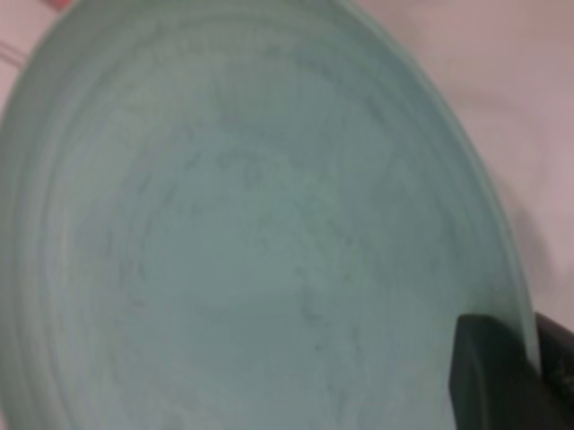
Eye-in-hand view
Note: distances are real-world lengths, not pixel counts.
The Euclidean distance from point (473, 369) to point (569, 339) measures 25mm.
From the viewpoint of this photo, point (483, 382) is 95mm away.
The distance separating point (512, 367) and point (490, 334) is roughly 12mm.
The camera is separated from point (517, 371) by 100mm.
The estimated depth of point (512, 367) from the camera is 101mm.
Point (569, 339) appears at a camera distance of 111mm.
